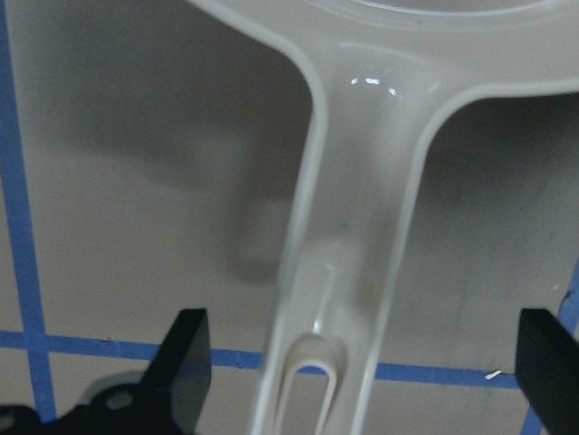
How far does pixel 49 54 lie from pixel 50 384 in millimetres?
149

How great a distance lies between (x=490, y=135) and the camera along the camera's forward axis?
20.2cm

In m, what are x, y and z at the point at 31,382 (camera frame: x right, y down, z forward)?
(-0.119, 0.076, 0.255)

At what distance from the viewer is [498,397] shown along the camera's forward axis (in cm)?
24.3

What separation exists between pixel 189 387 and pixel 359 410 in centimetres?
10.5

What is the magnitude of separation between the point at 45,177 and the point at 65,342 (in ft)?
0.25

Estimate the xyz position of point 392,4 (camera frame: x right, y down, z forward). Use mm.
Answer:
(36, -74, 183)

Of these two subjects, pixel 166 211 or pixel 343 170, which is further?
pixel 166 211

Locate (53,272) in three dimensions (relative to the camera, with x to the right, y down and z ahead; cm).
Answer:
(-9.9, 2.3, 23.2)

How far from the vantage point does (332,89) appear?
16.4 cm

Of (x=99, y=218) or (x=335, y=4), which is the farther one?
(x=99, y=218)

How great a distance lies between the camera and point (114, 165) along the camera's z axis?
214 mm

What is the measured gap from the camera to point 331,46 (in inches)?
6.49

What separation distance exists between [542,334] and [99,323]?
0.612ft

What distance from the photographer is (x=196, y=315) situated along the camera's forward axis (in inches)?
5.10

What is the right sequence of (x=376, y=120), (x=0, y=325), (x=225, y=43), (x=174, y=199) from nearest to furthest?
(x=376, y=120) < (x=225, y=43) < (x=174, y=199) < (x=0, y=325)

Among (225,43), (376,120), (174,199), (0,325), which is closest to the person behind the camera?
(376,120)

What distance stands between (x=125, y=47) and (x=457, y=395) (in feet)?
0.67

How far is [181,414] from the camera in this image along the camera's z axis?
10.6 centimetres

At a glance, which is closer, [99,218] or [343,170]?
[343,170]

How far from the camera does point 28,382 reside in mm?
253

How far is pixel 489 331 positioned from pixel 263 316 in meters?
0.10

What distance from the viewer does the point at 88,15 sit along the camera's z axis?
0.640ft
